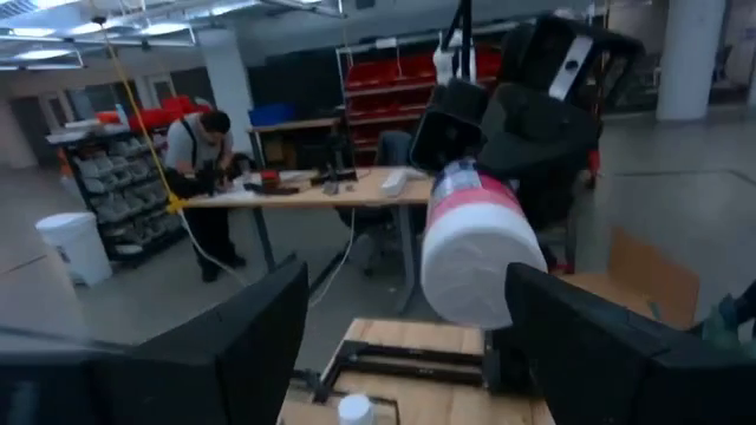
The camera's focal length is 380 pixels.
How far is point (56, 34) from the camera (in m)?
4.671
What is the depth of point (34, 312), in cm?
313.9
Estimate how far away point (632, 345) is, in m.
0.063
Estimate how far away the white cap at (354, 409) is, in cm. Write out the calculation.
Physical span ≈ 4.0 cm
Opposite edges: (338, 409), (371, 409)
Span in pixels = 371 − 338 = 33 px
Depth = focal length × physical span / span in pixels = 380 × 4.0 / 33 = 46.1 cm
